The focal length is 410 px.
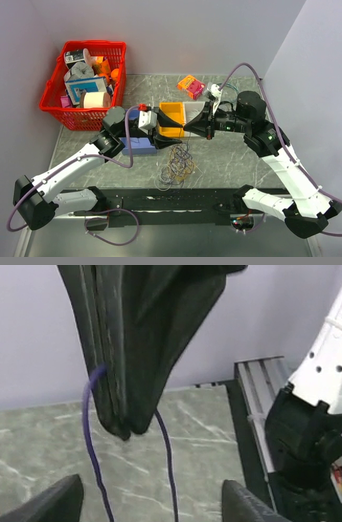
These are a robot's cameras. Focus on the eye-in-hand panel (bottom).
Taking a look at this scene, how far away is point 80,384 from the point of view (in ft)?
2.632

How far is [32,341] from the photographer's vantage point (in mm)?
742

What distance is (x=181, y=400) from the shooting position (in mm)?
731

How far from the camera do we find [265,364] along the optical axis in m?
0.780

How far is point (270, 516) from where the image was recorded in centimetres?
10.4

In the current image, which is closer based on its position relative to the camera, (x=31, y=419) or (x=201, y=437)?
(x=201, y=437)

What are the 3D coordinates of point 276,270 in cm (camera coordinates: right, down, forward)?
(17.0, -19.6, 68.6)

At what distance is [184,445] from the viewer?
64.4 cm

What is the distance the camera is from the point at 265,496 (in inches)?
21.73

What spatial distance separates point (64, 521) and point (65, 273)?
0.257ft

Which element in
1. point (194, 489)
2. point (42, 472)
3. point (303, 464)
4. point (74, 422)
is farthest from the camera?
point (74, 422)

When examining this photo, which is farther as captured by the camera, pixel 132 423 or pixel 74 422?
pixel 74 422

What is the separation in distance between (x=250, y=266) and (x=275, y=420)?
304 mm

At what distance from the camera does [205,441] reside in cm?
64.5

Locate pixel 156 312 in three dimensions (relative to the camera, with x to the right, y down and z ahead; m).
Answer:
(-0.005, -0.027, 0.144)

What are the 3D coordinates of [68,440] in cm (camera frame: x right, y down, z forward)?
(-17.3, 8.0, 68.3)

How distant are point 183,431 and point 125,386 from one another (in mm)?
545

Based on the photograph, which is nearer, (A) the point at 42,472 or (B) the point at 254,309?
(A) the point at 42,472

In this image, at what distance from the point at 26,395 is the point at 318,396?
22.67 inches

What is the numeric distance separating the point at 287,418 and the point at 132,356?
37.5cm

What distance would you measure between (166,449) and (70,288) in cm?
51.9

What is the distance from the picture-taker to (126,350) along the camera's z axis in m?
0.128

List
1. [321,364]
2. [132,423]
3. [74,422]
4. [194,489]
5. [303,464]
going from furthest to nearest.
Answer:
1. [74,422]
2. [194,489]
3. [303,464]
4. [321,364]
5. [132,423]
